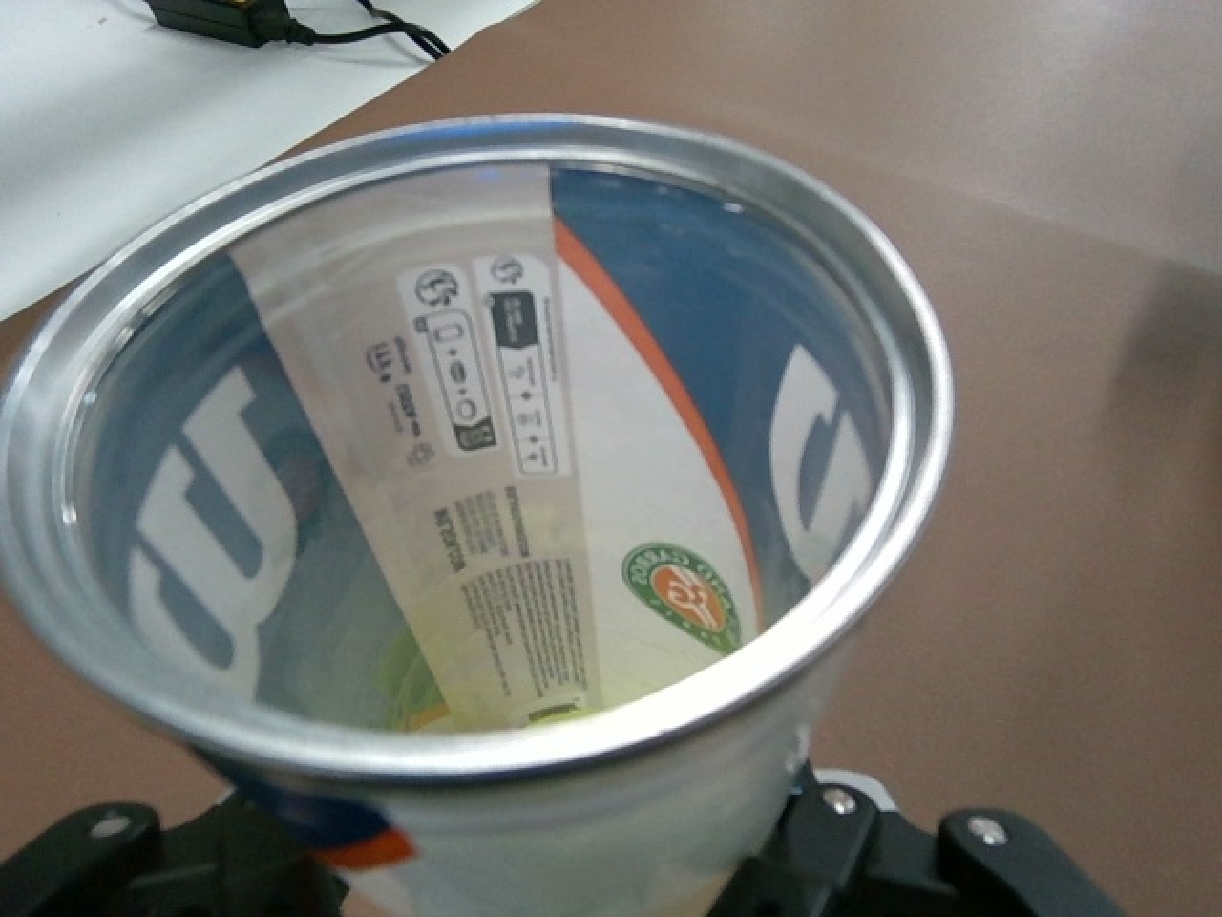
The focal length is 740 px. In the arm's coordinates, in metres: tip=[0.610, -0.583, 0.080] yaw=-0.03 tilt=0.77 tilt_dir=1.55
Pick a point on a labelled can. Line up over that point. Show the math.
Labelled can: pixel (472, 476)
Spot straight below the gripper: (588, 829)
Offset right in the picture ~ -0.022 m
Offset up in the picture ~ 0.050 m
Picture right, in the arm's axes = (cos(yaw), sin(yaw)) = (cos(-0.03), sin(-0.03)) = (1.000, -0.030)
Picture up, in the arm's axes = (-sin(yaw), cos(yaw)) = (0.030, 1.000)
Move = offset right * picture right + offset up * picture up = -0.022 * (1.000, -0.030) + 0.050 * (0.030, 1.000) = (-0.020, 0.051) m
Goal = tip + move = (0.610, -0.583) + (-0.020, 0.051) = (0.590, -0.532) m
Length of the move = sqrt((-0.020)**2 + 0.051**2) = 0.055 m
Lined up before moving (within 0.02 m)? 0.055 >= 0.02, so no
